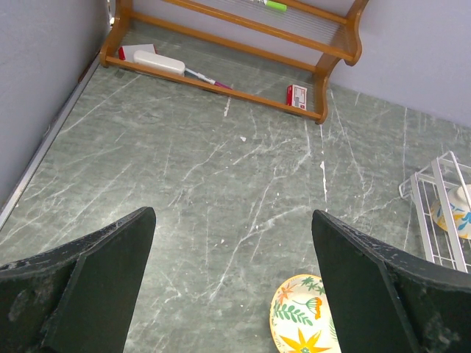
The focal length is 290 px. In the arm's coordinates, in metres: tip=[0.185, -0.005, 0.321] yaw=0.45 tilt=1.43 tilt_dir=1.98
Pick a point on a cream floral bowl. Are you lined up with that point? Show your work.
Cream floral bowl: at (302, 323)
Spot straight below the gripper: (177, 303)
Offset right in the image ≈ 0.185 m
Offset up in the image ≈ -0.019 m
Image right, in the arm's axes = (cos(yaw), sin(yaw)) = (cos(0.45), sin(0.45)) = (0.900, 0.435)
Image up, in the arm's axes = (-sin(yaw), cos(yaw)) = (-0.435, 0.900)
Move = offset right × image right + offset up × image up = 0.185 × (0.900, 0.435) + (-0.019) × (-0.435, 0.900) = (0.175, 0.063) m
Target = tip + move = (0.185, -0.005) + (0.175, 0.063) = (0.360, 0.058) m
Distance to move = √(0.175² + 0.063²) = 0.186 m
Lined up (within 0.02 m)? 0.186 ≥ 0.02, so no
